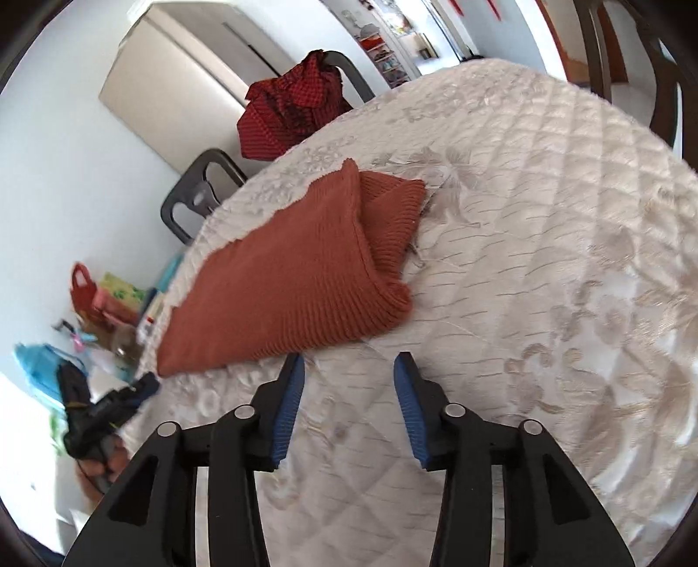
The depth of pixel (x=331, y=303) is 15.8 centimeters.
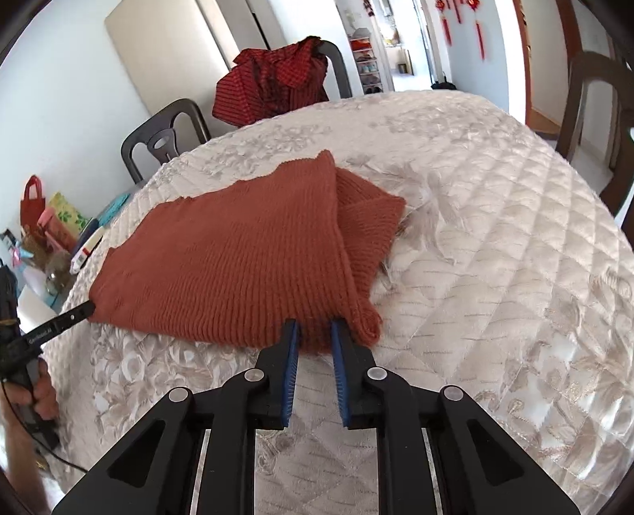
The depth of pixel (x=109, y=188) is 77.6 centimeters.
